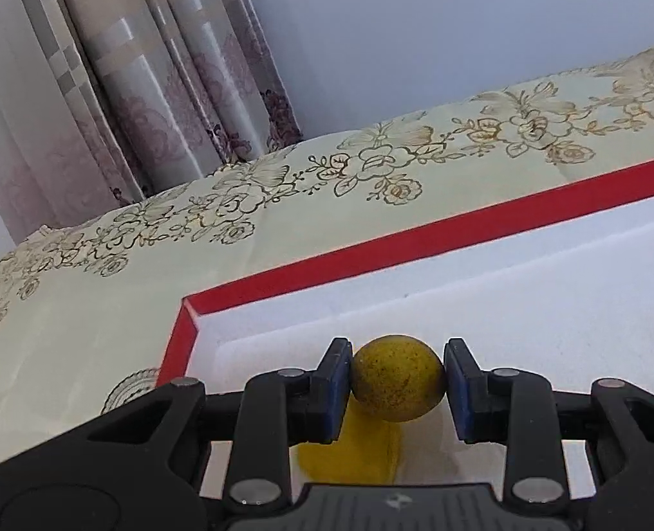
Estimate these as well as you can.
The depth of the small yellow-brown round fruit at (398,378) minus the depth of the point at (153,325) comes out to -16.5 cm.
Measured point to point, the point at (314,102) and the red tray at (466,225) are 99.6 cm apart.
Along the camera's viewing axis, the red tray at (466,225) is 21.7 cm out.
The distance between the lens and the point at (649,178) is 19.5 cm.
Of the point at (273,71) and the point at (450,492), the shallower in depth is the point at (450,492).
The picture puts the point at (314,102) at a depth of 113.3 cm.
